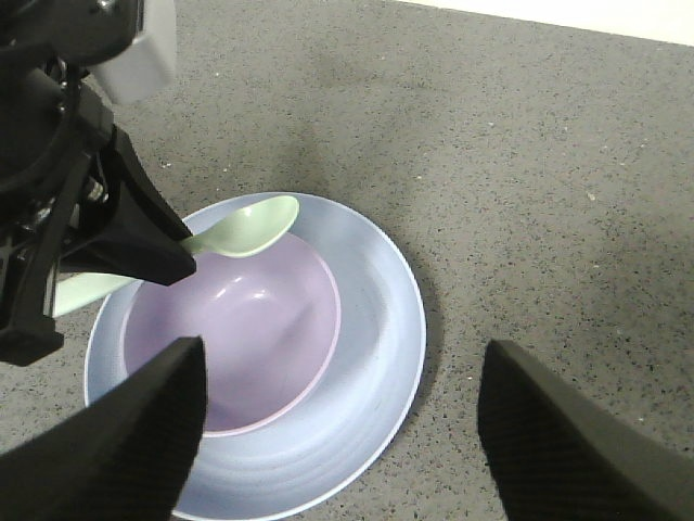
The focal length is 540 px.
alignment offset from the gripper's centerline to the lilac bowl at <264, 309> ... 5.6 centimeters to the left / 11.0 centimeters down
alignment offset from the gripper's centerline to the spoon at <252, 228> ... 4.9 centimeters to the left / 2.4 centimeters down
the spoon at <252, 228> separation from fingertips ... 17.4 centimeters
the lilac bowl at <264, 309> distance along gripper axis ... 23.3 centimeters
